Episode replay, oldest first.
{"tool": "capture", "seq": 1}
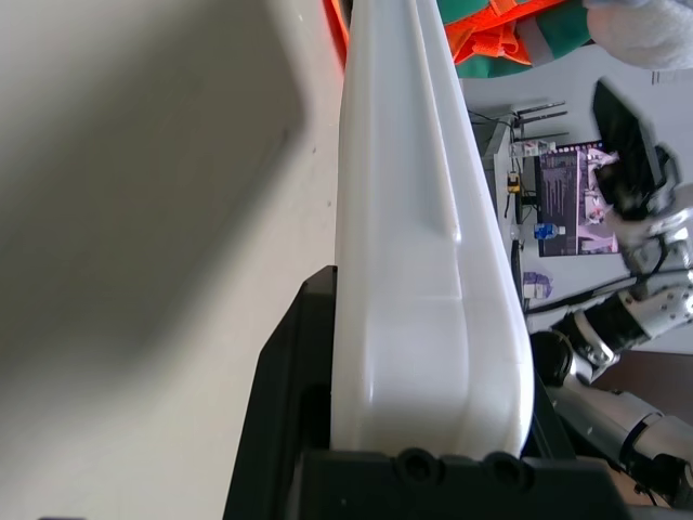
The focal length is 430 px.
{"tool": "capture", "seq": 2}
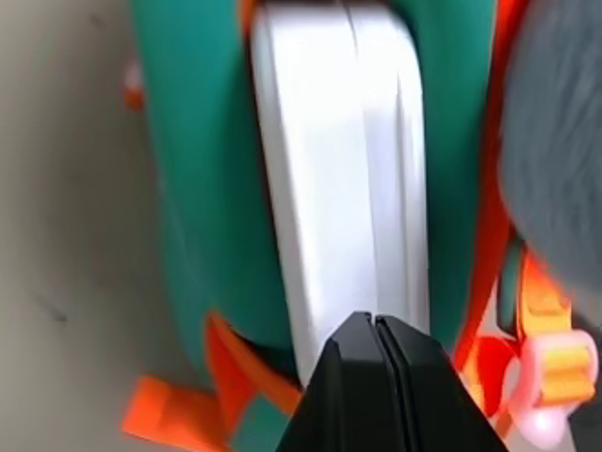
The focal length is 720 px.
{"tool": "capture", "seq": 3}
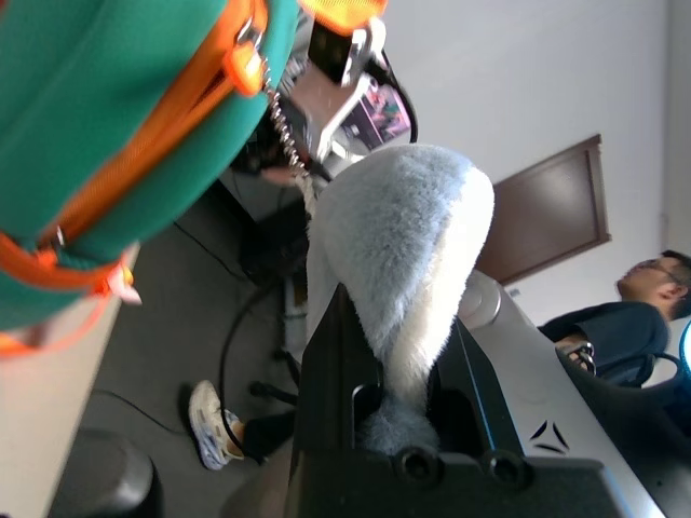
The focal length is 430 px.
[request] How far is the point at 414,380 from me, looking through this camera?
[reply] I'd estimate 0.089 m.
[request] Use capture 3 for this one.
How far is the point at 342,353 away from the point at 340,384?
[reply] Just about 0.008 m.
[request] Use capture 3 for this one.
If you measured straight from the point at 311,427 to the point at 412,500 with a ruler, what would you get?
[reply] 0.024 m or so.
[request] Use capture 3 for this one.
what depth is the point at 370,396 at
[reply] That's 0.086 m.
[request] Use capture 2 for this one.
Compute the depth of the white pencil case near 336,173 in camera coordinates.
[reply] Roughly 0.130 m from the viewpoint.
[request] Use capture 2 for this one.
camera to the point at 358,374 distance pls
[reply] Close to 0.105 m.
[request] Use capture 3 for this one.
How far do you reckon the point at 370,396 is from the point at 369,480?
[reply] Just about 0.027 m.
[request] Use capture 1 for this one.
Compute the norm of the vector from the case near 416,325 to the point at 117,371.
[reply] I get 0.120 m.
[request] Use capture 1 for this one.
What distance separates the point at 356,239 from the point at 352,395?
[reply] It comes to 0.030 m.
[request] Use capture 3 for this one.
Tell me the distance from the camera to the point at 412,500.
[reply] It's 0.057 m away.
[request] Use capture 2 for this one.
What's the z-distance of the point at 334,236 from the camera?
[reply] I'd estimate 0.132 m.
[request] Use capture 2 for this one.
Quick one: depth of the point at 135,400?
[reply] Depth: 0.269 m.
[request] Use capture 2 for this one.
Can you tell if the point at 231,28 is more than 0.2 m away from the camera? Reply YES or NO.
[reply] NO.
